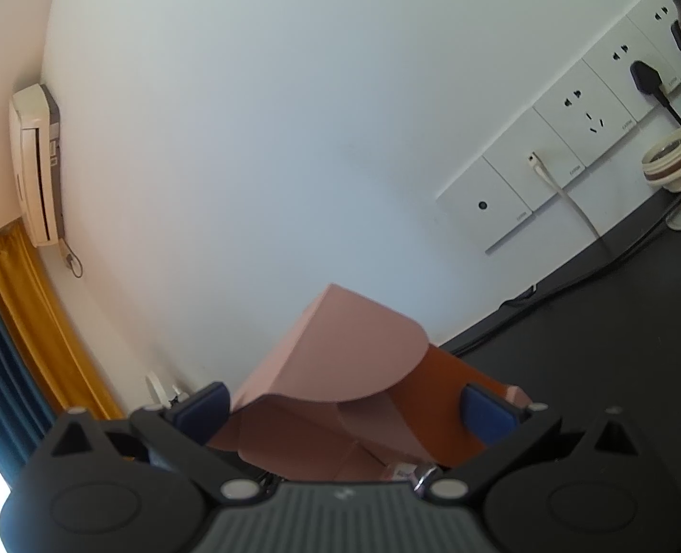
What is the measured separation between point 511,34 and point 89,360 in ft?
6.104

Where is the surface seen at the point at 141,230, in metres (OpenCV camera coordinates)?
(-0.547, -0.136, 0.861)

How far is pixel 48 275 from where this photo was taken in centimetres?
141.5

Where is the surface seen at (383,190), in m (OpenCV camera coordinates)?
(0.056, -0.113, 0.451)

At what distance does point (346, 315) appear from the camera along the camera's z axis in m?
0.124

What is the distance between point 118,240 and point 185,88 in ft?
2.146

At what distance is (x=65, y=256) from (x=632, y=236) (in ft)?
6.745

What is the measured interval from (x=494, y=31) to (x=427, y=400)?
0.373 meters

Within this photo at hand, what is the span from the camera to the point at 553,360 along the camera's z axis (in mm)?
237

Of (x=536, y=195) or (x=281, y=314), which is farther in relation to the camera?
(x=281, y=314)

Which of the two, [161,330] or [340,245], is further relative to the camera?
[161,330]

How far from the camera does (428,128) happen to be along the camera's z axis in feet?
1.250

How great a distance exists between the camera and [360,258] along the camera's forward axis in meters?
0.523

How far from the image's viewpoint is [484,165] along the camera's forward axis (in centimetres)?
36.1

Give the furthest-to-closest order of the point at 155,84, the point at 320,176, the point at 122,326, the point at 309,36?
1. the point at 122,326
2. the point at 155,84
3. the point at 320,176
4. the point at 309,36

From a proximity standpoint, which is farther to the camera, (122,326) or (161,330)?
(122,326)

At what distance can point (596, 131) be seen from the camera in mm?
270

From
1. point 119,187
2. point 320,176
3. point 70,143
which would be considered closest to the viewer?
point 320,176

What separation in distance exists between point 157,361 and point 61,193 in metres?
0.871

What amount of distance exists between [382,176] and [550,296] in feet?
0.825

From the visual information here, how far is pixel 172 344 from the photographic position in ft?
3.524

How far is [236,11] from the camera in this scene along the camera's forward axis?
42.2 cm

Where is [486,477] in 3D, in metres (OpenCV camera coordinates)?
(0.028, 0.038, 0.055)
